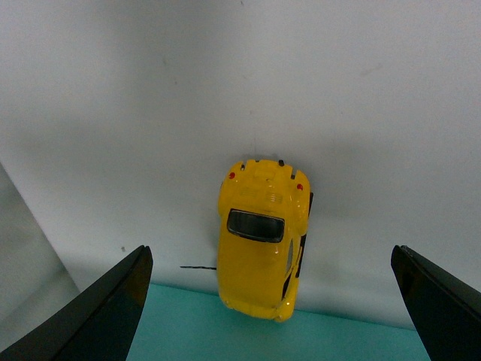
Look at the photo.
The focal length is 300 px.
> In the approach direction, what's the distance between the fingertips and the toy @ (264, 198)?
around 0.036m
